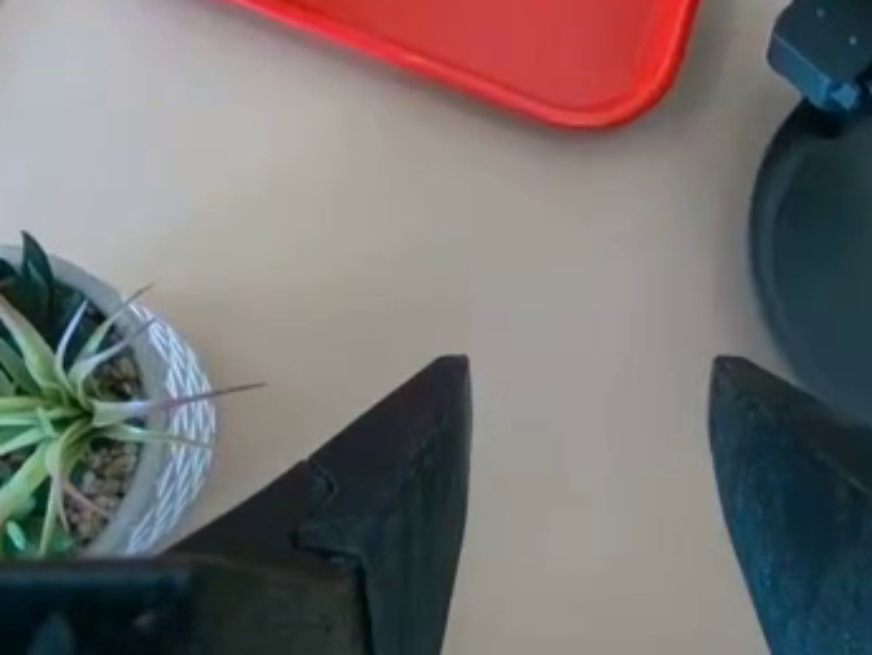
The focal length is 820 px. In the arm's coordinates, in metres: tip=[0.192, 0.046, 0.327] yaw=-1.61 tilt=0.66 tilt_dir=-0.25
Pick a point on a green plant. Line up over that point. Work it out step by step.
Green plant: pixel (41, 413)
Going straight down, the gripper lands at: (433, 474)
Offset right in the image ≈ -0.132 m
Offset up in the image ≈ 0.011 m
Image right, in the arm's axes = (cos(yaw), sin(yaw)) = (cos(-1.61), sin(-1.61)) = (-0.039, -0.999)
Image up, in the arm's axes = (-sin(yaw), cos(yaw)) = (0.999, -0.039)
Move = offset right * image right + offset up * image up = -0.132 * (-0.039, -0.999) + 0.011 * (0.999, -0.039) = (0.016, 0.131) m
Goal = tip + move = (0.192, 0.046) + (0.016, 0.131) = (0.208, 0.177) m
Length of the move = sqrt(0.016^2 + 0.131^2) = 0.132 m
Lined up before moving (within 0.02 m)? 0.132 >= 0.02, so no
